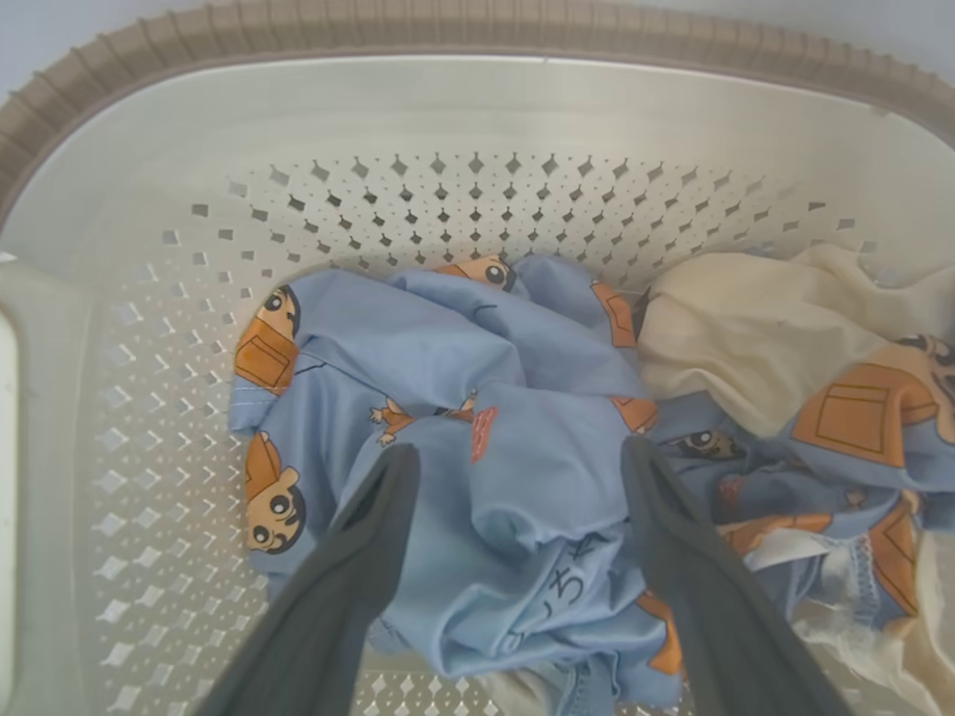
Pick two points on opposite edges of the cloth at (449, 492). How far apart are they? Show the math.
Physical size ≈ 14.1 cm
Opposite edges: (430, 271), (466, 674)
Size in the image = √((466 - 430)² + (674 - 271)²) = 405 px
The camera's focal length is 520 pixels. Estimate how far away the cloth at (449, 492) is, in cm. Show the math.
Distance = focal length · physical size / size in the image = 520 · 14.1 / 405 = 18.1 cm
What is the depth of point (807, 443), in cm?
14.1
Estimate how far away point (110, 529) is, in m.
0.143
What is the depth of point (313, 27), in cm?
11.2
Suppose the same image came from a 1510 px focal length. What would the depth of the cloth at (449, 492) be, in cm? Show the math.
Distance = focal length · physical size / size in the image = 1510 · 14.1 / 405 = 52.6 cm
